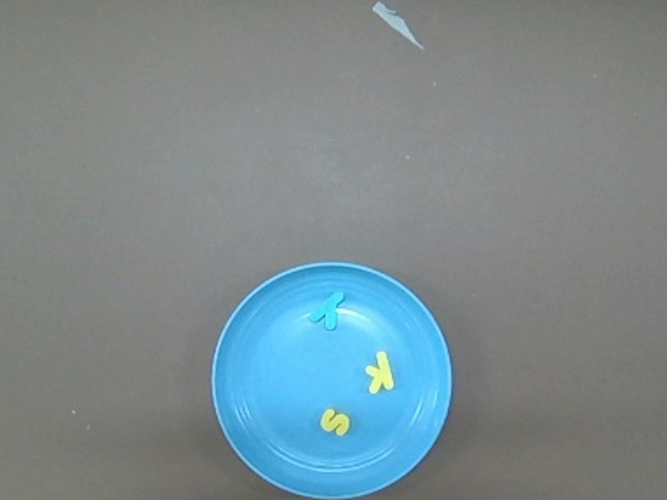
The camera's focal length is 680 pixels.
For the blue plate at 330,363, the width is 8 inches.
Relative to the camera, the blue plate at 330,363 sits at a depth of 23 inches.
